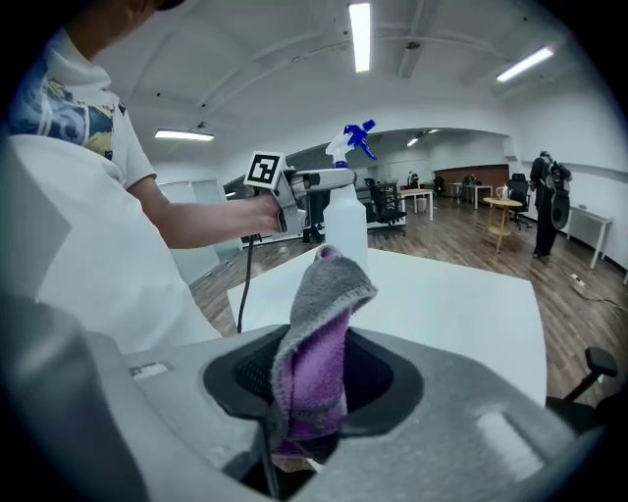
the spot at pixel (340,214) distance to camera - 0.24 m
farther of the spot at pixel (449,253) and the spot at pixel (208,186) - The spot at pixel (208,186)
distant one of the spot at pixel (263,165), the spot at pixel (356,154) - The spot at pixel (356,154)
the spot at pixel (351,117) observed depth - 2.39 m
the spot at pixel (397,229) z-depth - 2.86 m
